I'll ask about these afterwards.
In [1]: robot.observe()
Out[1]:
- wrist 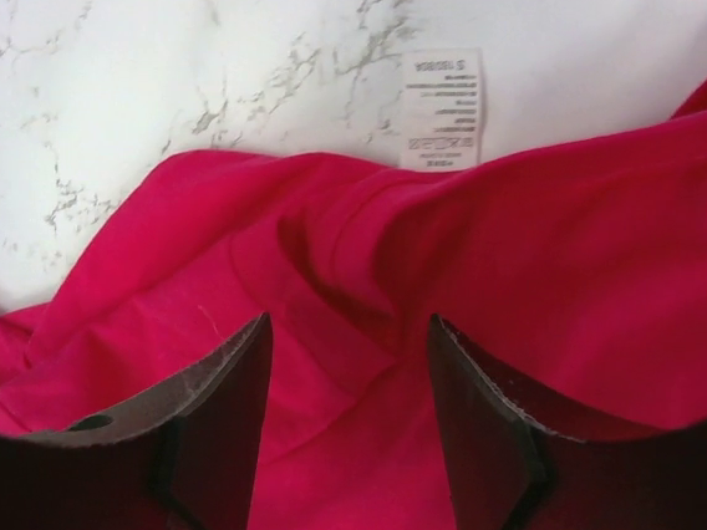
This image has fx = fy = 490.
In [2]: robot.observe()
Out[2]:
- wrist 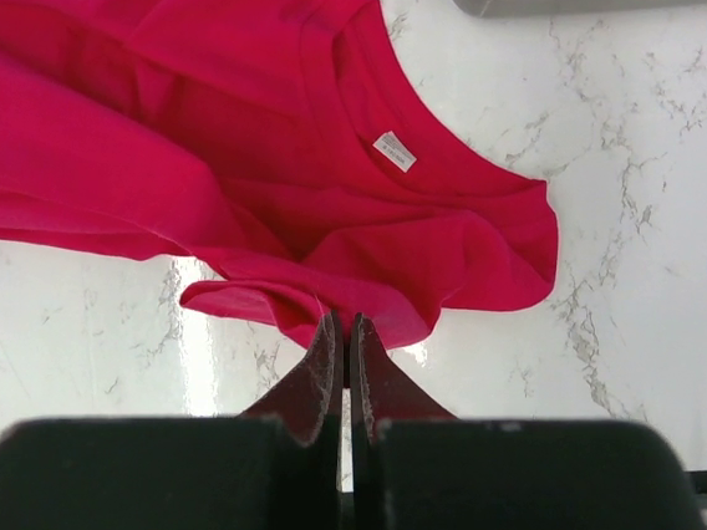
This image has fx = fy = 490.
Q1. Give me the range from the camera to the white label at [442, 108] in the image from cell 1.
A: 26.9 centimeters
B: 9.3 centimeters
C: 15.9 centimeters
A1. C: 15.9 centimeters

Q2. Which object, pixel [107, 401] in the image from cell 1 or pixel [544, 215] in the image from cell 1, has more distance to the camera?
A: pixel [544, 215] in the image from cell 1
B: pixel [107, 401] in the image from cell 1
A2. B: pixel [107, 401] in the image from cell 1

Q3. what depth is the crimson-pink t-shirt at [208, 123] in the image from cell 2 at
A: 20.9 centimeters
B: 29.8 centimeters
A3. B: 29.8 centimeters

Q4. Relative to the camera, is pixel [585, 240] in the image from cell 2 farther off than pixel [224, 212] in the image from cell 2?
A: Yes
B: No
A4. A: Yes

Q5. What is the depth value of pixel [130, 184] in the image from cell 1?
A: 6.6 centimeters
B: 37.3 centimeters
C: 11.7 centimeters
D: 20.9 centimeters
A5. D: 20.9 centimeters

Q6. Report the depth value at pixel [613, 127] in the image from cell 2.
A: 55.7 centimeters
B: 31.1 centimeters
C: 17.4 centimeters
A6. B: 31.1 centimeters

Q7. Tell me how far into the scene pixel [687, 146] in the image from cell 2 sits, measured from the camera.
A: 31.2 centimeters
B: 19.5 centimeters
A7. A: 31.2 centimeters

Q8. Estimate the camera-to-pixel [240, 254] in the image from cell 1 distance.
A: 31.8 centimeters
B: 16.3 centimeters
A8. B: 16.3 centimeters

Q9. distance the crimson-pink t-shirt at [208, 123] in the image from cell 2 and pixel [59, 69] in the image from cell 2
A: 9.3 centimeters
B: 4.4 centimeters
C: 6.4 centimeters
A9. A: 9.3 centimeters

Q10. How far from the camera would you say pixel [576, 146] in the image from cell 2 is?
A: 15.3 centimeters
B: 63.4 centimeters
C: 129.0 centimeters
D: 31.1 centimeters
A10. D: 31.1 centimeters

